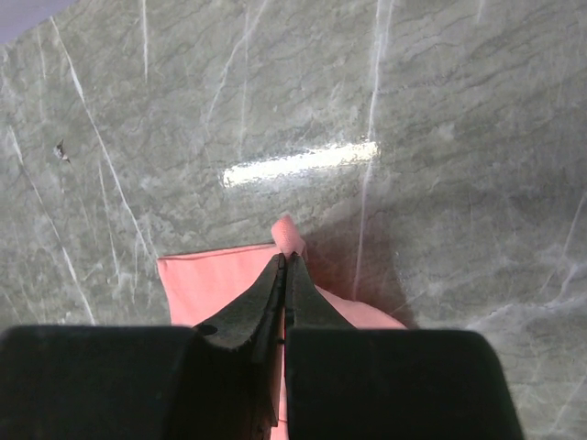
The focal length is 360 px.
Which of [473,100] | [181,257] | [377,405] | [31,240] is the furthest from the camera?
[31,240]

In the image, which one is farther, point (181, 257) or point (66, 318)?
point (66, 318)

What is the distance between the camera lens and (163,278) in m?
0.267

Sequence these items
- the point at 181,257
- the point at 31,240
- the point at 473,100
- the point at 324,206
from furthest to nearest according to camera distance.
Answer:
the point at 31,240 > the point at 181,257 > the point at 324,206 > the point at 473,100

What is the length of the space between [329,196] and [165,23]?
14.3 centimetres

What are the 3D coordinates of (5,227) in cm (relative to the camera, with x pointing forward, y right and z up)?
(34.0, -28.1, -0.9)

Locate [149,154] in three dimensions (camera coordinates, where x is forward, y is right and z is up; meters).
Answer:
(0.244, -0.103, 0.043)

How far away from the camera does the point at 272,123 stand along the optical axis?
0.662 ft

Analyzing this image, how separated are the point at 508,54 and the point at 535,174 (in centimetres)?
5.3

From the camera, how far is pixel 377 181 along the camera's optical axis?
186 mm

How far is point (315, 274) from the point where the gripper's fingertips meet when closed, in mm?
69

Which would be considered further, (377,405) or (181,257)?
(181,257)

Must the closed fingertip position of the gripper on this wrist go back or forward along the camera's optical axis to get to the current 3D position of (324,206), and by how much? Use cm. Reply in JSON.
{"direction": "forward", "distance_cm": 5.3}

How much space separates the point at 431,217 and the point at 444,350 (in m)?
0.157

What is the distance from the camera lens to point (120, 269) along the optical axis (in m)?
0.286

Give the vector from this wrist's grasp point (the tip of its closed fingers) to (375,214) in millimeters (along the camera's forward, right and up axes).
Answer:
(42, 45, 21)

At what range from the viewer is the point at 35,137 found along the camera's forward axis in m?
0.289

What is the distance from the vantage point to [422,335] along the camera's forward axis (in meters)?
0.033

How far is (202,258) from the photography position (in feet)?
0.808

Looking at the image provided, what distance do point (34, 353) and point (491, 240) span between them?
181mm

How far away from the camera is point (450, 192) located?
0.569 ft

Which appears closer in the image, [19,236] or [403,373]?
[403,373]

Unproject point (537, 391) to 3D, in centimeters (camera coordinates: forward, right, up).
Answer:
(18.0, 11.9, -8.8)

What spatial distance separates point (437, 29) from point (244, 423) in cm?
16.9

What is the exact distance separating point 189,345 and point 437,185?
0.536 ft

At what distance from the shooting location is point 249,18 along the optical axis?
0.630 feet

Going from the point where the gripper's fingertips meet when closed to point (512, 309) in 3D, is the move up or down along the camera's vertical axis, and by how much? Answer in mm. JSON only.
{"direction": "down", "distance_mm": 26}
